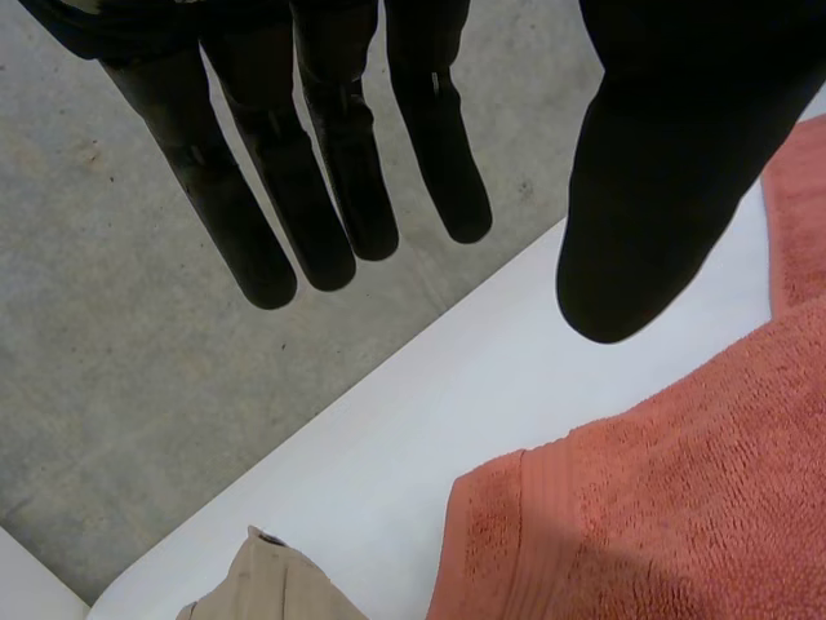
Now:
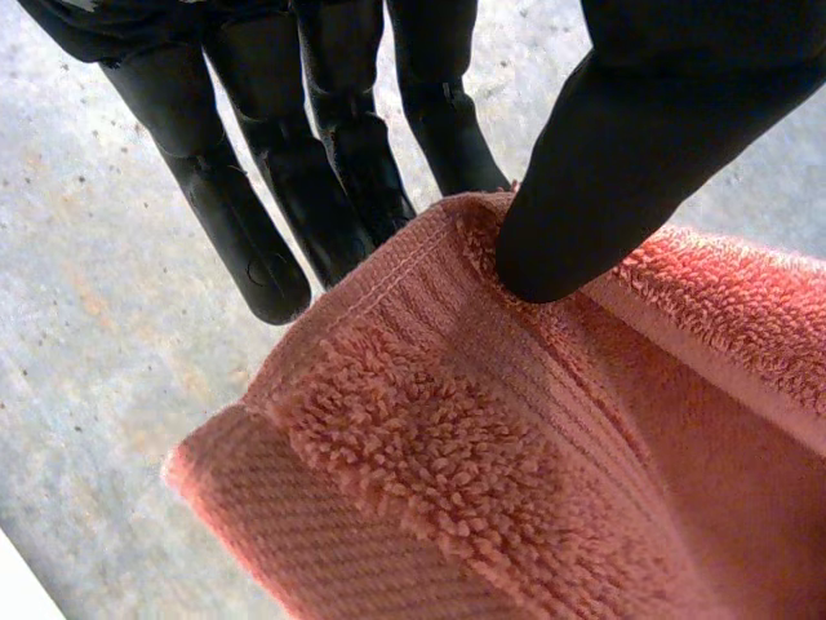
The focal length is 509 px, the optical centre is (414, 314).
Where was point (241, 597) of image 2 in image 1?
[107, 400]
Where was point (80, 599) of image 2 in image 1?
out of view
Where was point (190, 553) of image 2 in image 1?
[40, 353]
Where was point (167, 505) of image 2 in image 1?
[4, 300]
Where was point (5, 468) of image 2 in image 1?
out of view
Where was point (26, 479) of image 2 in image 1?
out of view
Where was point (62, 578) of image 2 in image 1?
out of view
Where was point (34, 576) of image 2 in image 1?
out of view
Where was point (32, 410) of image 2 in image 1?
out of view
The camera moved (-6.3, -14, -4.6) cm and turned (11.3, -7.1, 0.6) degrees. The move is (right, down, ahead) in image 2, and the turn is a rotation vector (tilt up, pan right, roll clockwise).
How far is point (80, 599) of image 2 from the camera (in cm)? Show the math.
Same point in image 1: out of view, so can't triangulate
Depth ≈ 60.6 cm
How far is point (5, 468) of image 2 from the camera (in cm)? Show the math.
Same point in image 1: out of view, so can't triangulate
Depth ≈ 60.7 cm
